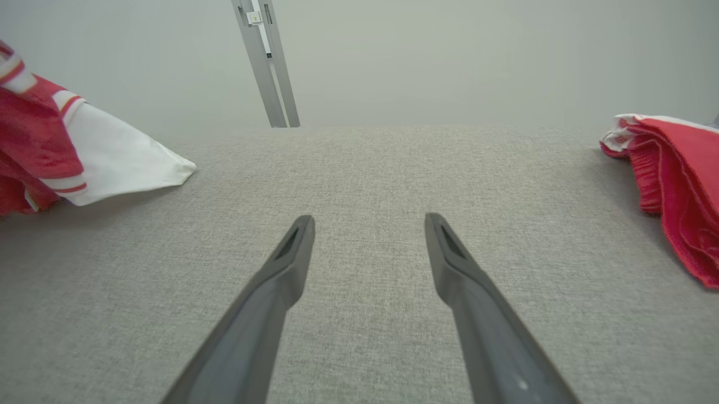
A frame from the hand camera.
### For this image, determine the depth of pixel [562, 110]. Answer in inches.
Seen from the camera, pixel [562, 110] lies at a depth of 23.7 inches.

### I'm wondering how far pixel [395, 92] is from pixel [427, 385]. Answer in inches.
Straight-line distance, pixel [427, 385] to pixel [395, 92]: 23.7 inches.

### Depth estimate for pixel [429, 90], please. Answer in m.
Seen from the camera, pixel [429, 90] lies at a depth of 0.616 meters.

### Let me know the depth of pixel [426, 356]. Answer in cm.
Pixel [426, 356] appears at a camera distance of 14.1 centimeters.

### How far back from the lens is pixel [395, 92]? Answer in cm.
In camera coordinates, pixel [395, 92] has a depth of 62.8 centimeters.

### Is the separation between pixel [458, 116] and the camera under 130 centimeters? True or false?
true

